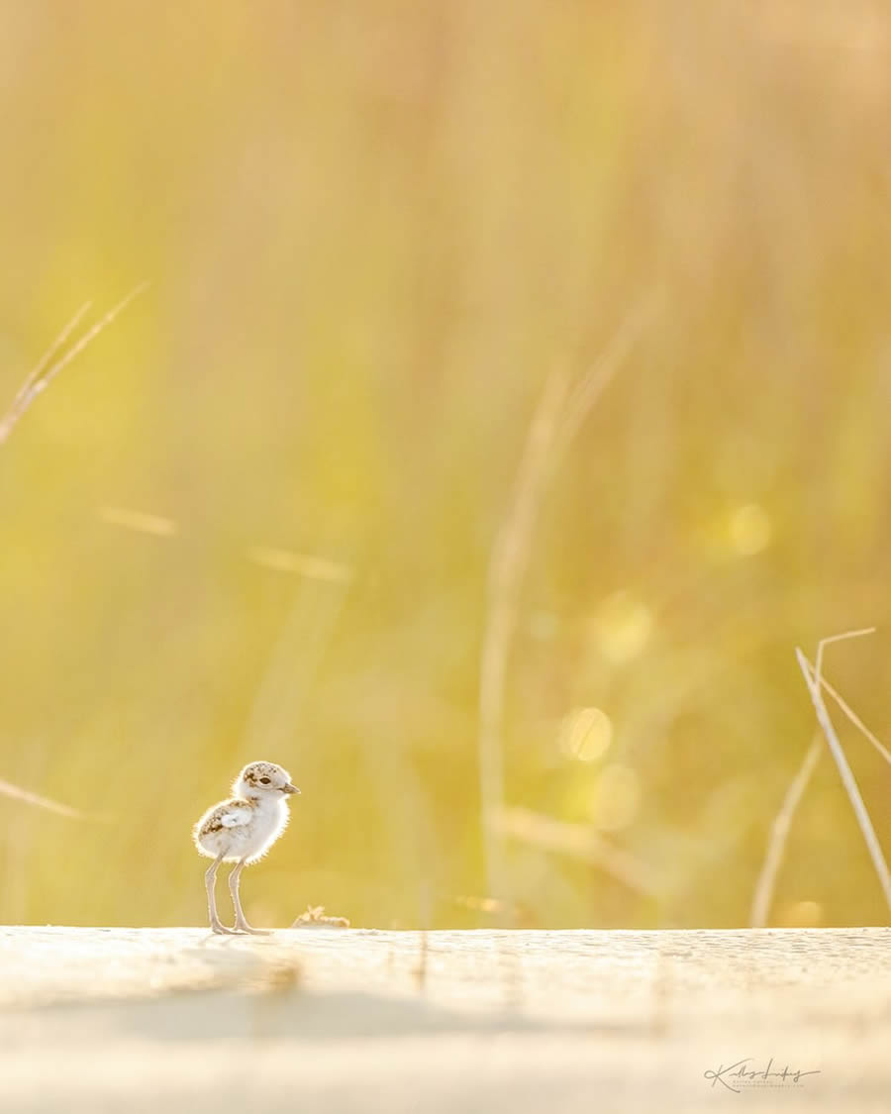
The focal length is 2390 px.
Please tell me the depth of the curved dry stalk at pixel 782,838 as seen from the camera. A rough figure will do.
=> Around 1.11 m.
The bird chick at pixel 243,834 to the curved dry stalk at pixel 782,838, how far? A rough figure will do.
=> Around 0.25 m, point to point.
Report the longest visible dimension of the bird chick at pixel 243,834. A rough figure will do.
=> It comes to about 0.08 m.
